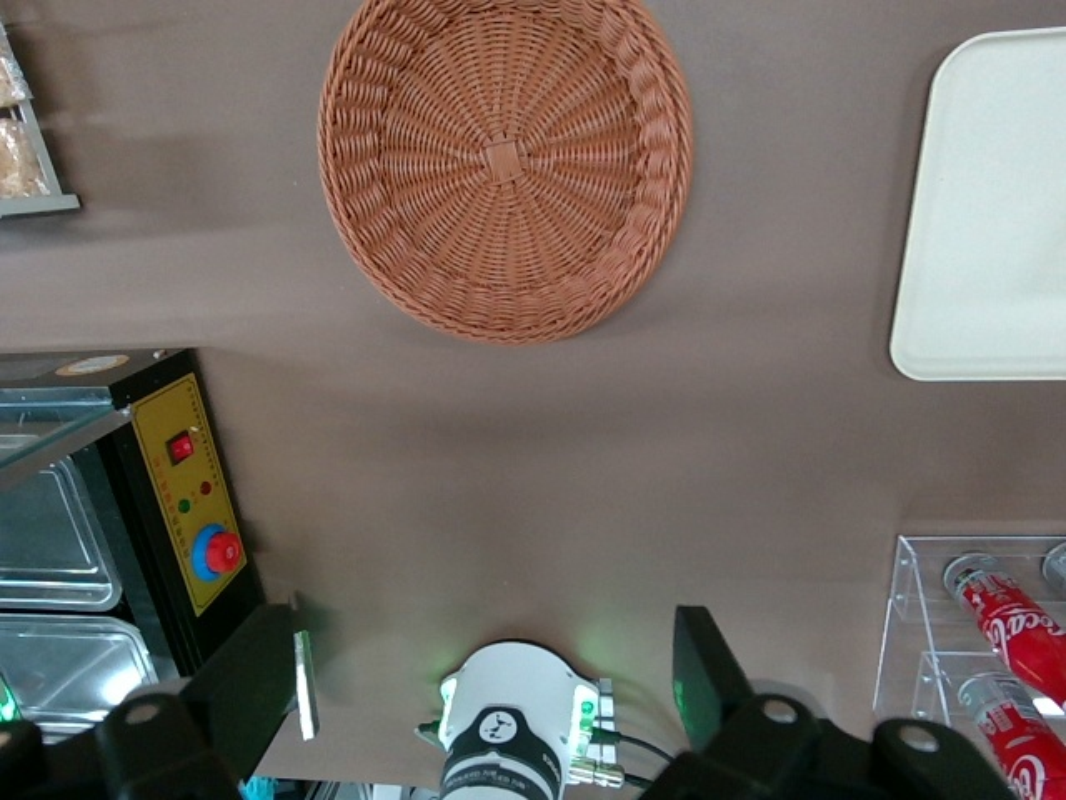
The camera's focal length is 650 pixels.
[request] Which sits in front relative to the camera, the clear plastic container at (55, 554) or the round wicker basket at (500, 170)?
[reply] The round wicker basket
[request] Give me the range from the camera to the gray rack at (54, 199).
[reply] 0.590 m
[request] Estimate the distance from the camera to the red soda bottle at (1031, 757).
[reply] 0.501 m
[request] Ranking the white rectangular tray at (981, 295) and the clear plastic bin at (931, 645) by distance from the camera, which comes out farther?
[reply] The clear plastic bin
